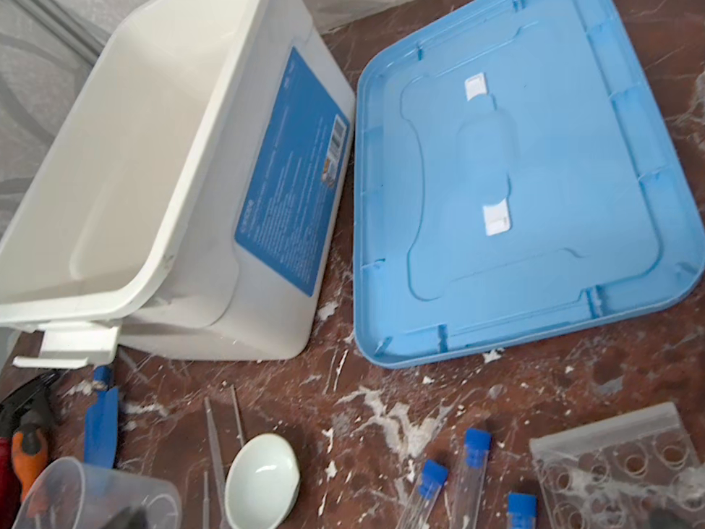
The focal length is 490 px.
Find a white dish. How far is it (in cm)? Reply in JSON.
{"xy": [264, 473], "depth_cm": 37.3}
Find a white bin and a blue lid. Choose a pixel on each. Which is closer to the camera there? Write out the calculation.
White bin: at (163, 247), depth ≈ 28.1 cm
Blue lid: at (529, 229), depth ≈ 36.2 cm
Compare the depths: 28.1 < 36.2
Closer: white bin
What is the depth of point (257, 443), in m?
0.379
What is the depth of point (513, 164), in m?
0.394
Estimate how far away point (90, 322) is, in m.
0.306
